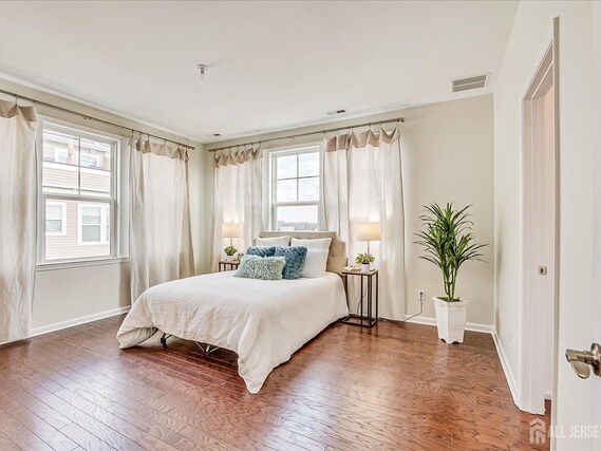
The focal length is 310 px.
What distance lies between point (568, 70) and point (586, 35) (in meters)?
0.18

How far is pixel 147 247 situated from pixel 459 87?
170 inches

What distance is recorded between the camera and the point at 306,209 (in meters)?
4.68

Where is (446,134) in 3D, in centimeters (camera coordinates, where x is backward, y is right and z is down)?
(-366, 172, -107)

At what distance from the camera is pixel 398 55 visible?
8.79 feet

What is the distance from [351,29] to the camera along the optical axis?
2321mm

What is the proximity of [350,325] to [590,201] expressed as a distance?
120 inches

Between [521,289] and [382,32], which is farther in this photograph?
[382,32]

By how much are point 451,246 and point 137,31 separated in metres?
3.34

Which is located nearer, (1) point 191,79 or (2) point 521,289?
(2) point 521,289

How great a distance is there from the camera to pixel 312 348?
305 cm

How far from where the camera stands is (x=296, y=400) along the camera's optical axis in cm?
211

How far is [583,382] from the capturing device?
101cm

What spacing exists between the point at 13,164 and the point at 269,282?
110 inches

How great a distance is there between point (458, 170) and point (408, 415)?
107 inches

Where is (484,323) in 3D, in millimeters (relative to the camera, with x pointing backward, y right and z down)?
(-3466, 2056, 1099)

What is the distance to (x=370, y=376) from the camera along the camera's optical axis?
2.44 metres

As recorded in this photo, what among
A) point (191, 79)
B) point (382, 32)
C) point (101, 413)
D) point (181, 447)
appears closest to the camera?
point (181, 447)

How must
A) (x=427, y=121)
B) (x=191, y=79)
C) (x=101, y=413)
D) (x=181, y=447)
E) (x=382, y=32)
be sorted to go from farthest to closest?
(x=427, y=121), (x=191, y=79), (x=382, y=32), (x=101, y=413), (x=181, y=447)

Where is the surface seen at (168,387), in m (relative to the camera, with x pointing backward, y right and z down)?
(-2.29, -0.97, 1.18)

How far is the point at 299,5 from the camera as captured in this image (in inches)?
81.5

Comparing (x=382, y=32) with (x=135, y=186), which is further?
(x=135, y=186)

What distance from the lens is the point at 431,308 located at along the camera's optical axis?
374 centimetres
